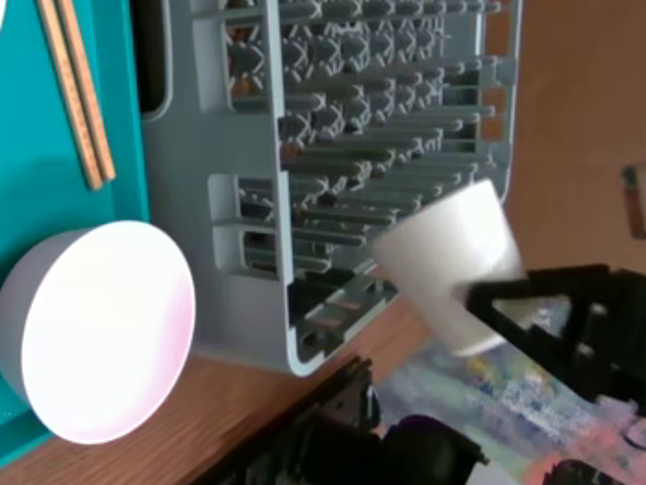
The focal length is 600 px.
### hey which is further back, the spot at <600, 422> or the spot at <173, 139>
the spot at <600, 422>

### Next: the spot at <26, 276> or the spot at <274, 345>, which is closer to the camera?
the spot at <26, 276>

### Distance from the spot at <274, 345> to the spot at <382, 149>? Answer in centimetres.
25.4 centimeters

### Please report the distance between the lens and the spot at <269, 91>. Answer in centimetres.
31.5 centimeters

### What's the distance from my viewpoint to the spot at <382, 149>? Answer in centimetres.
55.6 centimeters

